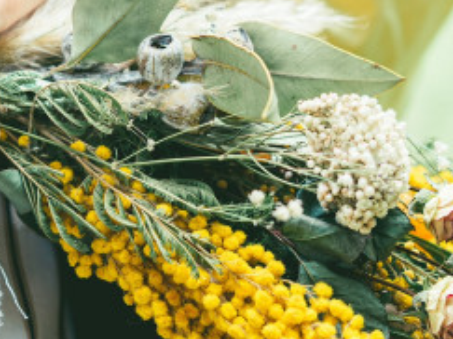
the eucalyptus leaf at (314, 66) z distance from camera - 380 mm.
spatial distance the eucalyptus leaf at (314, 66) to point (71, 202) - 102 mm.
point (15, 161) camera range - 386 mm.
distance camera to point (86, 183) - 378 mm.
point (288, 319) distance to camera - 338 mm.
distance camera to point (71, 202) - 380 mm.
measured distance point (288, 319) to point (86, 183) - 90 mm.
